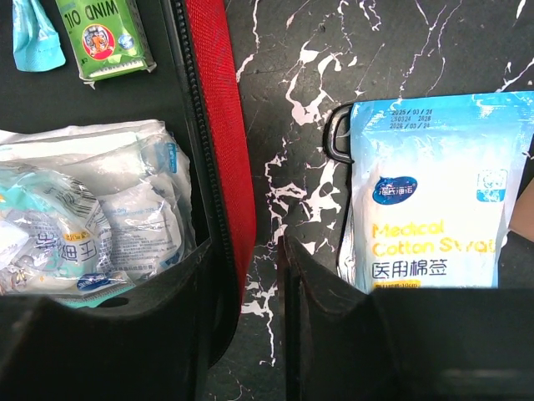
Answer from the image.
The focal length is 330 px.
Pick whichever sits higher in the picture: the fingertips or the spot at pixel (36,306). In the picture, the fingertips appear higher than the spot at pixel (36,306).
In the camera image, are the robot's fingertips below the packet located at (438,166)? Yes.
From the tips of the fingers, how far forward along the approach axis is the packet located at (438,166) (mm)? 41 millimetres more.
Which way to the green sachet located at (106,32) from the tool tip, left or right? Confirmed: left.
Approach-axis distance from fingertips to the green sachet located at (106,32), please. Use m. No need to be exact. Roughly 0.07 metres ahead of the tips.
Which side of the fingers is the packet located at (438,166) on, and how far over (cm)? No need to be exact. Probably 10 centimetres right.
